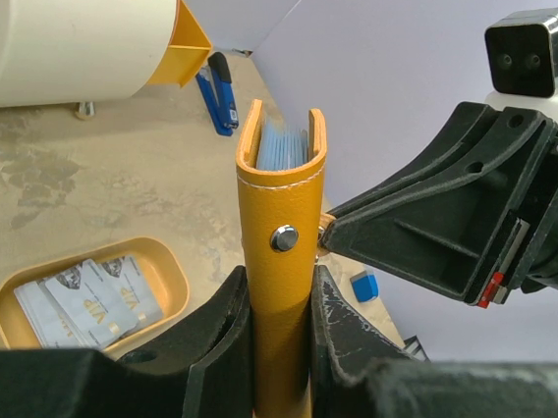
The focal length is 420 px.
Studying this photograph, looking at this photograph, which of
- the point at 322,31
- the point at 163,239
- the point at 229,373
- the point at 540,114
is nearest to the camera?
the point at 229,373

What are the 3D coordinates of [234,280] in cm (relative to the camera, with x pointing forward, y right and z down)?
(12.2, -1.2, 2.0)

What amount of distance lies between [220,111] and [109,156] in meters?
0.235

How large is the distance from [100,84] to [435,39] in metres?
0.575

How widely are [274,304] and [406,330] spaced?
0.806 m

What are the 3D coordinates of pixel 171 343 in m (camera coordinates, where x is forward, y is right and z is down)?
(0.079, -0.020, 0.025)

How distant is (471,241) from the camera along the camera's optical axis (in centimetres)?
20.7

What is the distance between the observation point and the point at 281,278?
4.04 inches

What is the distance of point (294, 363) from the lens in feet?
0.389

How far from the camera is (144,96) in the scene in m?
0.675

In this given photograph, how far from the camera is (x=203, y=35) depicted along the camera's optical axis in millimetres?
541

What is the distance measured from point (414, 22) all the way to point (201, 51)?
1.448 feet

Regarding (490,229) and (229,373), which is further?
(490,229)

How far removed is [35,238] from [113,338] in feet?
0.443

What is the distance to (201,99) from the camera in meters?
0.769

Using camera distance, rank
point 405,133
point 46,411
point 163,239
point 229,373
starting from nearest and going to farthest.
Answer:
point 46,411 < point 229,373 < point 163,239 < point 405,133

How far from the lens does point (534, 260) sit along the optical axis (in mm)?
207

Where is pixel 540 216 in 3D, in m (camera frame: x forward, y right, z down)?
(0.200, 0.130, 0.004)

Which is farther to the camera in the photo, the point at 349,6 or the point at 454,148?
the point at 349,6

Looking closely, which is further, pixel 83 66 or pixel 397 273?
pixel 83 66

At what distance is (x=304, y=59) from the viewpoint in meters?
0.914

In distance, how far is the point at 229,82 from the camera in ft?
2.484

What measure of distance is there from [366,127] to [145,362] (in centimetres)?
81.9
